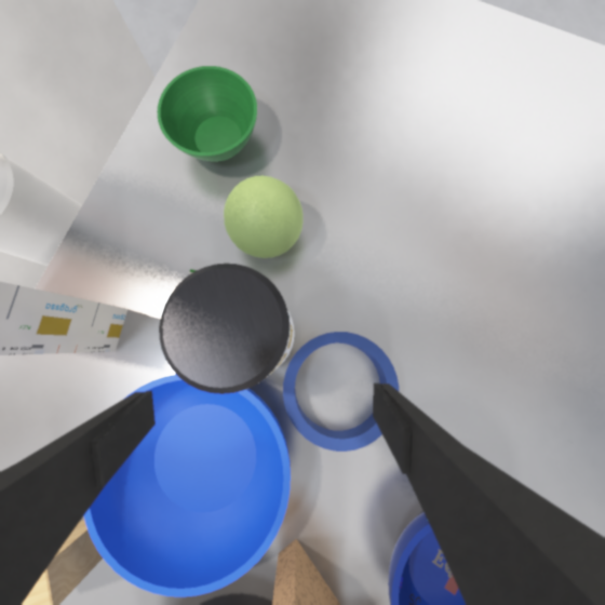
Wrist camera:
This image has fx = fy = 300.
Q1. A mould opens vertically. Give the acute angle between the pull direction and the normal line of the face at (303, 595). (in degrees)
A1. 90°

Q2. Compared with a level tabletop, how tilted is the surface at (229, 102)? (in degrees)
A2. 58°

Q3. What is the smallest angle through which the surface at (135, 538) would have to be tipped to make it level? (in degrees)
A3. 67°

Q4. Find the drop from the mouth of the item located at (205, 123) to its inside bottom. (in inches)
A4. 1.4 in

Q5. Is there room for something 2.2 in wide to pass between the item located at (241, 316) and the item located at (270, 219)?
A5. No

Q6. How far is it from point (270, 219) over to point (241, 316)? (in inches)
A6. 3.6 in

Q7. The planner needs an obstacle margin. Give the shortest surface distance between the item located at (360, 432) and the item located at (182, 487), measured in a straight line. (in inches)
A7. 0.4 in

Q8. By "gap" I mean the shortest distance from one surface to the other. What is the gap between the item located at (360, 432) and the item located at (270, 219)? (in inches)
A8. 3.0 in

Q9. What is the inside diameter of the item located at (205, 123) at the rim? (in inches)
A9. 3.2 in

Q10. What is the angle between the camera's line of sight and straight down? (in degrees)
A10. 8°

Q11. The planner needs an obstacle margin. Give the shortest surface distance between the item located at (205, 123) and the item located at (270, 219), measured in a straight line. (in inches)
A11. 1.3 in

